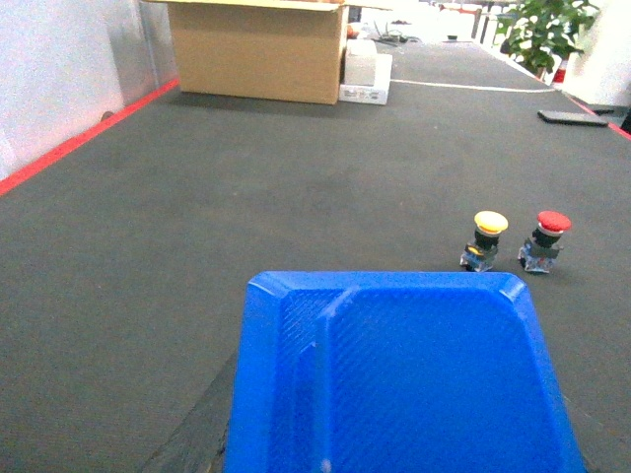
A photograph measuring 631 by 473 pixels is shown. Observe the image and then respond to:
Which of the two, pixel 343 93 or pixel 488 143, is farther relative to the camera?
pixel 343 93

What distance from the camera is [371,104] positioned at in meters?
1.155

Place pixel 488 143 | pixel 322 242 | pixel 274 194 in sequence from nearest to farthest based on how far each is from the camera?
pixel 322 242, pixel 274 194, pixel 488 143

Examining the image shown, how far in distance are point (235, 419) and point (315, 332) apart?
0.020m

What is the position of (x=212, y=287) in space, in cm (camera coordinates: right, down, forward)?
(-13.9, 5.2, 49.3)

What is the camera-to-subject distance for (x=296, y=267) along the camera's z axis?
52.8 centimetres

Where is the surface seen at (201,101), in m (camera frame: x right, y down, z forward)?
(-0.344, -0.399, 1.109)

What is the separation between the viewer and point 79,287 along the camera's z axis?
483 millimetres

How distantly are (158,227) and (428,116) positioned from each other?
0.799 m

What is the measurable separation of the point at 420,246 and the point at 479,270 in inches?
3.65

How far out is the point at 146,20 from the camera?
3.663ft

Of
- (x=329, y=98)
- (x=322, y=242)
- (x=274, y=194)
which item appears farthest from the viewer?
(x=329, y=98)

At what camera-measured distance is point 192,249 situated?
55.3cm

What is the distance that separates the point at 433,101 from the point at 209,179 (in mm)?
807

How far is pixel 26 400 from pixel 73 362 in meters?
0.047

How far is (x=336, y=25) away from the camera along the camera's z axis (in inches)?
39.87

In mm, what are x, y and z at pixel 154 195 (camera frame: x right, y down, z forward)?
(-289, -84, 674)

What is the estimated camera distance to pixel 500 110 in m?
1.175

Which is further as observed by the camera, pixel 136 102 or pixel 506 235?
pixel 136 102

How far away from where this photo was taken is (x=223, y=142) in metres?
0.880

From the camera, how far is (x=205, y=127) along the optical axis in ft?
3.118

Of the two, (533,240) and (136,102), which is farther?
(136,102)

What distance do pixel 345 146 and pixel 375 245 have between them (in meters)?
0.384
